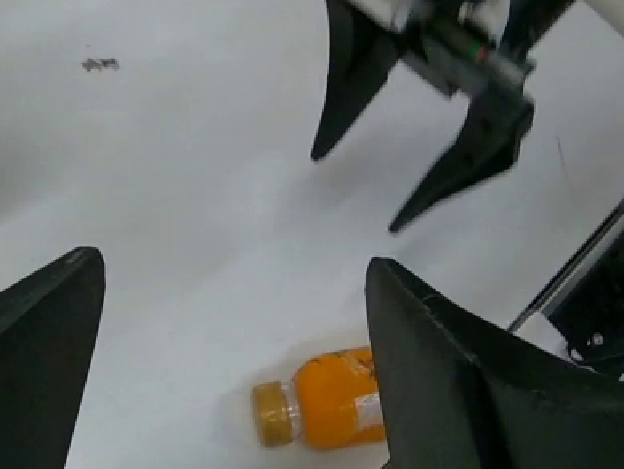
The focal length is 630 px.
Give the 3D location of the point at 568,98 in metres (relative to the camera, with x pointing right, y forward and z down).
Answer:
(0.271, 0.683, -0.144)

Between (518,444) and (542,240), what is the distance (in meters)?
0.555

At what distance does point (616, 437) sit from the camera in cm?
4.9

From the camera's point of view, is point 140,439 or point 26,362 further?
point 140,439

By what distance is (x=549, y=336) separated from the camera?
0.541 meters

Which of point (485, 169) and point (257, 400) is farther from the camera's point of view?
point (257, 400)

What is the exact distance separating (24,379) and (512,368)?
74 millimetres

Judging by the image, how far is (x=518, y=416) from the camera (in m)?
0.065

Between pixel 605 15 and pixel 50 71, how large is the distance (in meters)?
0.647

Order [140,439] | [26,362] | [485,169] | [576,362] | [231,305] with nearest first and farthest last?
1. [26,362]
2. [485,169]
3. [140,439]
4. [231,305]
5. [576,362]

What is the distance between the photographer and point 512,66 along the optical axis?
0.904 ft

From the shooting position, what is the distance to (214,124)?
1.722 feet

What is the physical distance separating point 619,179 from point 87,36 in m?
0.532

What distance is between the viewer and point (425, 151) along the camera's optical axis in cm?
58.8

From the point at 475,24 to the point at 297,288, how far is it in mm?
264

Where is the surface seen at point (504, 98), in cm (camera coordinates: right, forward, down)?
(8.1, 27.2, -5.8)

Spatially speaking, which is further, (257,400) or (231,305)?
(231,305)

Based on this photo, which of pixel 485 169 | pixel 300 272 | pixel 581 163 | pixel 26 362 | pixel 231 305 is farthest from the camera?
pixel 581 163

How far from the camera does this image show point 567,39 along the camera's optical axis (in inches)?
28.57

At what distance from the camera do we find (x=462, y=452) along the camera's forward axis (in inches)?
3.22

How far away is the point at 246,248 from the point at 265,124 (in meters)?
0.119

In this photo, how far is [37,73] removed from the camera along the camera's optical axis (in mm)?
489

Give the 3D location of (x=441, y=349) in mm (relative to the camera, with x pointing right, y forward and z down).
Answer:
(18, 91, 16)
